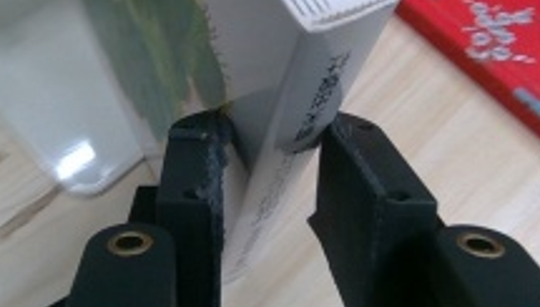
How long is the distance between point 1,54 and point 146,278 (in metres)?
0.17

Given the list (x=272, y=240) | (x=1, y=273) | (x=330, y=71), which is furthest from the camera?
(x=272, y=240)

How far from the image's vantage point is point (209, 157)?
8.6 centimetres

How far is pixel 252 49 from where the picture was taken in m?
0.08

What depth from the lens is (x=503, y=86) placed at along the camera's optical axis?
0.755 ft

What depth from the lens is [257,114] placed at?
8.8 cm

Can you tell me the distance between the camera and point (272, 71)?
0.08m

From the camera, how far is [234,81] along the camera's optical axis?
0.297ft

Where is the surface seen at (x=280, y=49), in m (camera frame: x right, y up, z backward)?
(0.001, 0.014, -0.075)

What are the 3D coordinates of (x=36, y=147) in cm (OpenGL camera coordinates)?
(-8.3, 0.2, -18.7)

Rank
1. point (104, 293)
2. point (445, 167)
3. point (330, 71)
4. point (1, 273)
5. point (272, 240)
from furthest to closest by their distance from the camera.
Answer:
point (445, 167), point (272, 240), point (1, 273), point (330, 71), point (104, 293)

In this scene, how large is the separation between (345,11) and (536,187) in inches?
7.02

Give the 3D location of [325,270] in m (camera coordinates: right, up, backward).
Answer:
(0.018, -0.039, -0.189)

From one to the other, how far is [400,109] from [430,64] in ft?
0.10

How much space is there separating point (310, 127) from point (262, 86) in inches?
0.55

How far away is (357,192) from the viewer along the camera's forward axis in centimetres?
8.4

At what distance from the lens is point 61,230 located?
6.97 inches

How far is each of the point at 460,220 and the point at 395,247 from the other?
140 mm

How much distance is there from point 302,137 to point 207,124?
1.7 cm

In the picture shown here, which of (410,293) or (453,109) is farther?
(453,109)

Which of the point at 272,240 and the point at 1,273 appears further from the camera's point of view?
the point at 272,240

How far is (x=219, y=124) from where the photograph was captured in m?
0.10

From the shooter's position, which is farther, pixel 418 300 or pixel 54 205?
pixel 54 205
